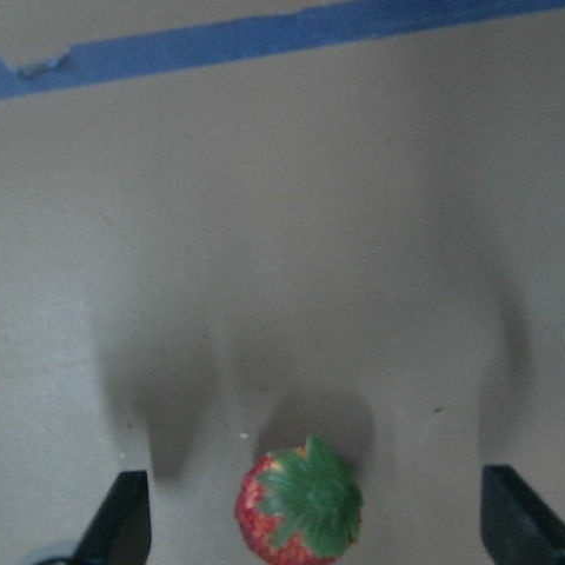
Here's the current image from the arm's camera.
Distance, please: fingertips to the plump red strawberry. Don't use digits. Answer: Three centimetres
